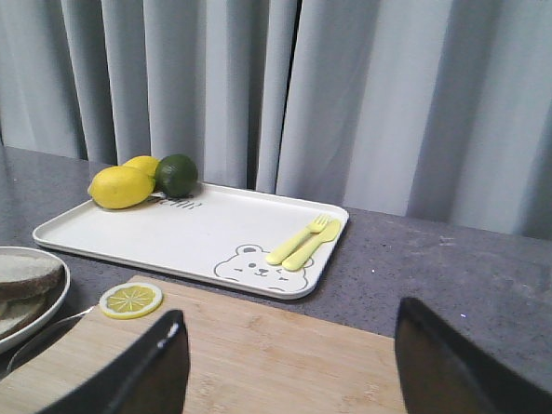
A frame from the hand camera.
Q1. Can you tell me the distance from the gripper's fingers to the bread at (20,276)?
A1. 41.3 cm

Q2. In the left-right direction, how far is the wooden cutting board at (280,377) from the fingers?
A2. 1.0 cm to the left

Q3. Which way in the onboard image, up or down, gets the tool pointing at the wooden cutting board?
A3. down

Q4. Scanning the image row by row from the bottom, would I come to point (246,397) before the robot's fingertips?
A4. yes

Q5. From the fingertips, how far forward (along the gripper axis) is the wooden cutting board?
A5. 20.8 cm

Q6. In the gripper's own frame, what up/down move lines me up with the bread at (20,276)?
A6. 14.0 cm down

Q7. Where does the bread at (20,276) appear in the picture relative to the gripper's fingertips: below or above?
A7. above

